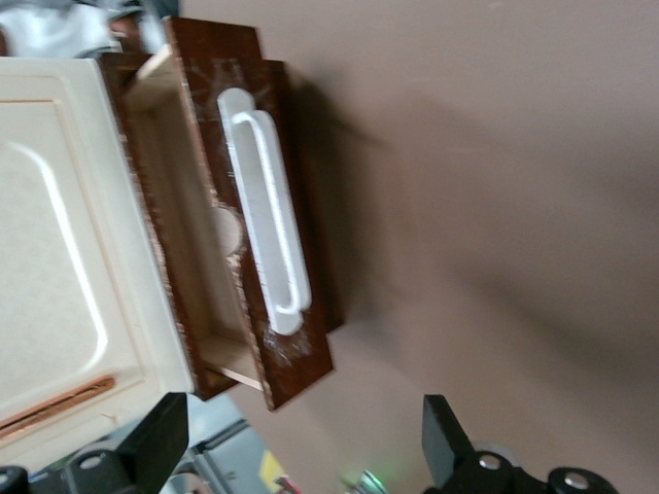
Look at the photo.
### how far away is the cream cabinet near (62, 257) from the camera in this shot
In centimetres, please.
34.2 cm

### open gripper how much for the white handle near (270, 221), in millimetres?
38 mm

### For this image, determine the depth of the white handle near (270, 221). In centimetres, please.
32.5 cm

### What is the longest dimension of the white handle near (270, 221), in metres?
0.210 m

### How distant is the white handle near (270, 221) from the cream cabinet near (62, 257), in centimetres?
18.6 cm

